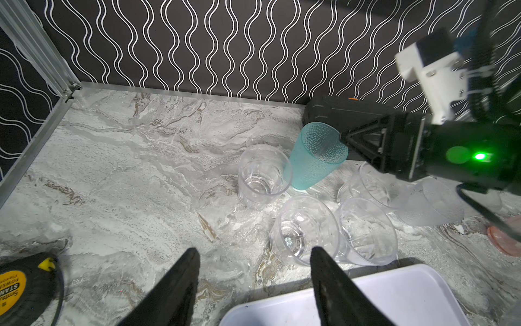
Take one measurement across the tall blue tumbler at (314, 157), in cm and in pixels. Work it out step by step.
Physical size ~ 7.6 cm
Edges: (298, 136), (327, 174)
Size in pixels = sqrt((327 - 298)**2 + (174 - 136)**2) = 48 px
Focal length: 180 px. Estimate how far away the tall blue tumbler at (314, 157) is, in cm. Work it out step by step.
Distance = focal length * physical size / size in pixels = 180 * 7.6 / 48 = 28.5 cm
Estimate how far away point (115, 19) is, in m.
0.354
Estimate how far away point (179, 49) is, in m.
0.406
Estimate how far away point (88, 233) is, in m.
0.261
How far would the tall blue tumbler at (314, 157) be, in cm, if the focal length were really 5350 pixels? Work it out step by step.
Distance = focal length * physical size / size in pixels = 5350 * 7.6 / 48 = 847.1 cm
